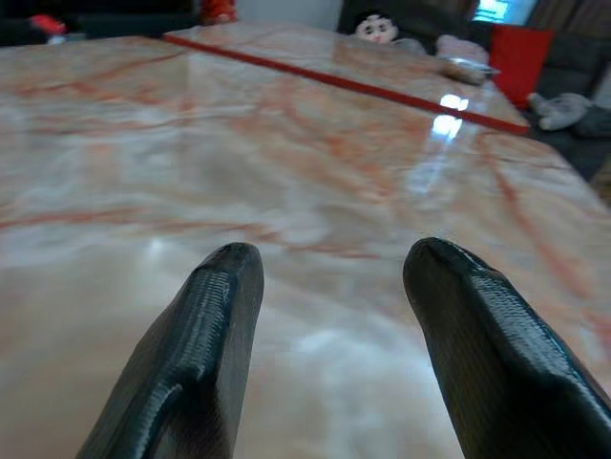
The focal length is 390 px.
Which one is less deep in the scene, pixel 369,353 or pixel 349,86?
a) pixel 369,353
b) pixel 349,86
a)
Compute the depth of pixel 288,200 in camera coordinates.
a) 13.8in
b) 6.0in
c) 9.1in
a)
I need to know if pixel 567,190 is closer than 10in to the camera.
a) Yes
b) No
b)
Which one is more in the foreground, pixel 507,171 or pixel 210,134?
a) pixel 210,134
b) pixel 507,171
a)
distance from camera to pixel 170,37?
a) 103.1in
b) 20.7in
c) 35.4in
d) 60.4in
c)
